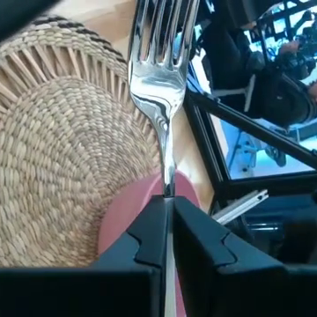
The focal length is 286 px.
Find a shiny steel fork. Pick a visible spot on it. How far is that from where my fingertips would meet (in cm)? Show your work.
Where the fingertips would meet: at (170, 211), depth: about 11.0 cm
Shiny steel fork: at (161, 74), depth: about 12.4 cm
Forward = object depth - fingertip depth = 12.4 - 11.0 = 1.4 cm
Right of the fingertips: about -0.2 cm
Down from the fingertips: about -5.7 cm
Total distance = sqrt(forward^2 + right^2 + down^2) = sqrt(1.4^2 + (-0.2)^2 + (-5.7)^2) = 5.9 cm
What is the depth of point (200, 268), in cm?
6.8
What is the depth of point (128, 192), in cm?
27.0
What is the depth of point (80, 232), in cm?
28.1
